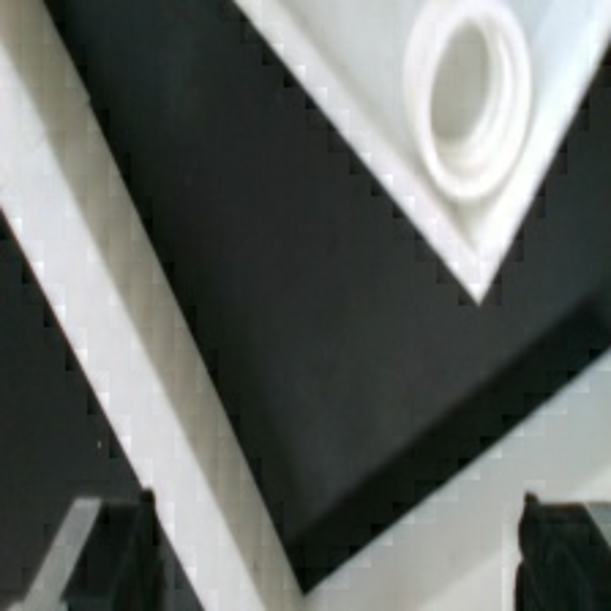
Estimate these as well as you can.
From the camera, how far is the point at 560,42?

129mm

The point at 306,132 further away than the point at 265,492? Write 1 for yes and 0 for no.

0

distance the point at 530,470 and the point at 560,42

93mm

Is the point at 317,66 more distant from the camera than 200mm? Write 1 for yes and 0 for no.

0

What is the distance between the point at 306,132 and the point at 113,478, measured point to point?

120mm

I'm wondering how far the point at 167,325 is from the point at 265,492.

64mm

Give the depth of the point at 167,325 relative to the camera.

160mm

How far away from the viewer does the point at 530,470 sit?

172mm

